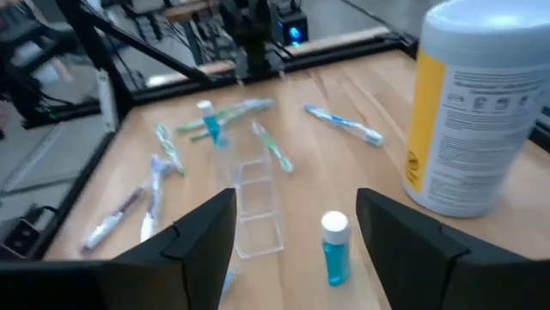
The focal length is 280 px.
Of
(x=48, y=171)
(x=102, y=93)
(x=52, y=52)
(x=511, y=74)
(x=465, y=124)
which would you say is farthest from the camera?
(x=48, y=171)

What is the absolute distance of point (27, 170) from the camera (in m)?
2.074

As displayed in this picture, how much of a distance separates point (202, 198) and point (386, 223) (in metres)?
0.372

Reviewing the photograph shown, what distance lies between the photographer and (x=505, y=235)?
0.299 m

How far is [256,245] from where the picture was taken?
0.344 meters

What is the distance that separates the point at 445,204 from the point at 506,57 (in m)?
0.173

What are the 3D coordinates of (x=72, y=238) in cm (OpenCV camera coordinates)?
(-29.8, 12.6, 41.0)

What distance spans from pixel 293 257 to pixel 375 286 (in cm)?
9.3

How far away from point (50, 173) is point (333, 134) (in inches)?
90.69

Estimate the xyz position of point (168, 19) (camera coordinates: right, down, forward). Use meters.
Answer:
(-0.660, -0.839, 1.745)

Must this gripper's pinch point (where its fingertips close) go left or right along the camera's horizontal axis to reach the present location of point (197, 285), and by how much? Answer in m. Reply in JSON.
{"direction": "left", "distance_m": 0.029}

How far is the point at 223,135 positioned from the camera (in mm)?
540

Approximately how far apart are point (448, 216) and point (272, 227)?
0.211m

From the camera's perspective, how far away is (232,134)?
54.5 centimetres

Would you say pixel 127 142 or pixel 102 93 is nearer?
pixel 127 142

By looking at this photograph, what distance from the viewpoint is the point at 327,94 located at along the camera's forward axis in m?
0.600

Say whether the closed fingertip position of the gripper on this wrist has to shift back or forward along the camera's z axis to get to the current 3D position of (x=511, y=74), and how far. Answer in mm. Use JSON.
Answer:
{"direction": "forward", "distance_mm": 103}

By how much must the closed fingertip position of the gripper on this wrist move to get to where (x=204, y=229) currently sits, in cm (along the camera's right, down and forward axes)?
(-2.8, 0.1, -3.9)

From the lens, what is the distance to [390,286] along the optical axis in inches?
3.28

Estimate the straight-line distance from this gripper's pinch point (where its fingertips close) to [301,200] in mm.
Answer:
284

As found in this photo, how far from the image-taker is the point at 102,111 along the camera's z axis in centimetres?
66.0

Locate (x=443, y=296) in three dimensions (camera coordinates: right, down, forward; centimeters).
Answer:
(3.8, 3.2, 6.1)

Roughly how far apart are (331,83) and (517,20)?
0.435m

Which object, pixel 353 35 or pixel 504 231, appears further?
pixel 353 35

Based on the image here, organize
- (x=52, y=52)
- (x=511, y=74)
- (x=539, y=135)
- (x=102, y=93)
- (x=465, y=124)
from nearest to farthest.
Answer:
(x=511, y=74) < (x=465, y=124) < (x=539, y=135) < (x=102, y=93) < (x=52, y=52)

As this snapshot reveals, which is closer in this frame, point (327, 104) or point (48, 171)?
point (327, 104)

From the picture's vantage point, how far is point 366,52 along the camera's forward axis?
2.328 feet
